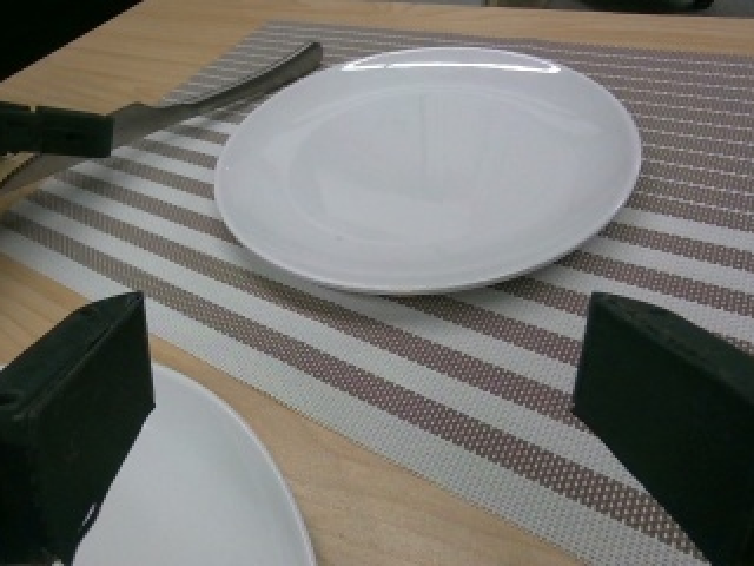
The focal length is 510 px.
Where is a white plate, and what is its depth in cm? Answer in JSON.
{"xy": [425, 170], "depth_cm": 26.0}
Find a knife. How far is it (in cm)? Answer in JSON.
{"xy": [142, 119], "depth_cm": 31.4}
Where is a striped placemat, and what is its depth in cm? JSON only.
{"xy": [432, 376], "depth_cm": 18.4}
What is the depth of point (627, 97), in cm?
27.8
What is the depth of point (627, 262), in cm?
20.3
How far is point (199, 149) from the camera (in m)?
0.320
